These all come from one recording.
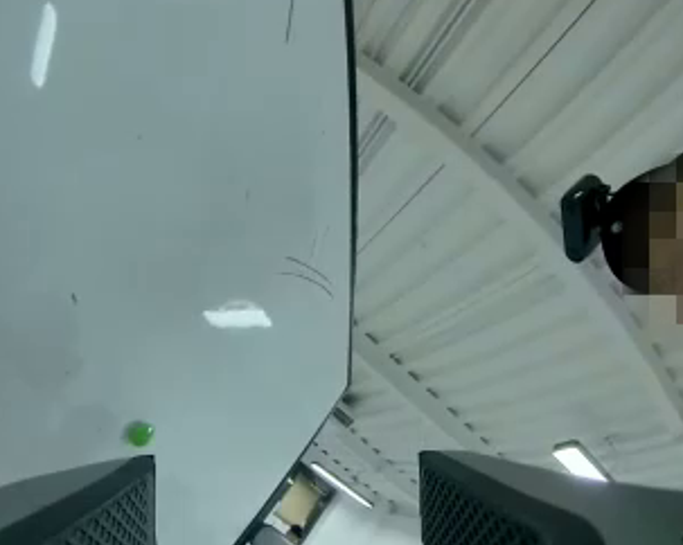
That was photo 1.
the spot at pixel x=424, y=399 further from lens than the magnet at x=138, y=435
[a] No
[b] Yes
b

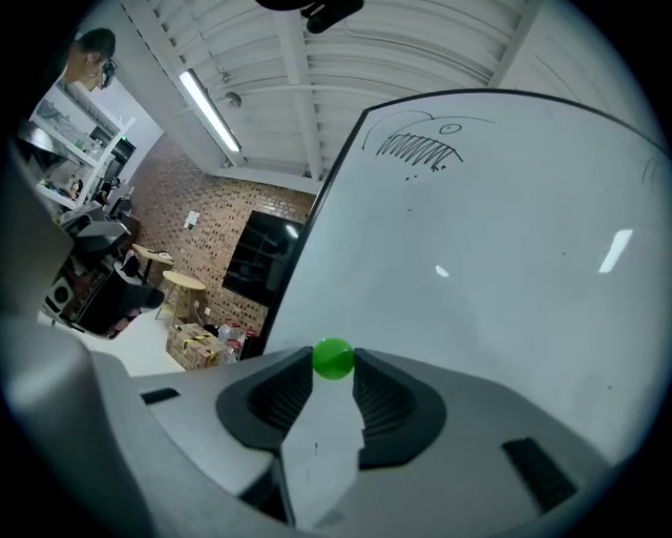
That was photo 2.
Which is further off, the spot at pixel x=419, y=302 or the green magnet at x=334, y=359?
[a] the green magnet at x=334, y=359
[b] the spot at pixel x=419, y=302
b

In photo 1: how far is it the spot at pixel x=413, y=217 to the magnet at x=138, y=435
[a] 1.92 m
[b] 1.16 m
a

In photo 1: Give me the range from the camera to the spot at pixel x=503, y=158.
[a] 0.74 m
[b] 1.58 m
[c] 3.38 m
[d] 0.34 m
b

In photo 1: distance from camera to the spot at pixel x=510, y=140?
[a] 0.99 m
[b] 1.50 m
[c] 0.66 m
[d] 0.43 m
b

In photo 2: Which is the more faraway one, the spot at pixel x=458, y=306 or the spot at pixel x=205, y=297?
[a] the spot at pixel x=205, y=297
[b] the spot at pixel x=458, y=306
a

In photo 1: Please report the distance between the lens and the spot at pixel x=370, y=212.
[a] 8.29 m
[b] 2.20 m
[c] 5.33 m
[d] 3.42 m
b

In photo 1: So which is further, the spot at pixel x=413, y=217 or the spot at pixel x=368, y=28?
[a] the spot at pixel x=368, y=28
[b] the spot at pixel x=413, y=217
b

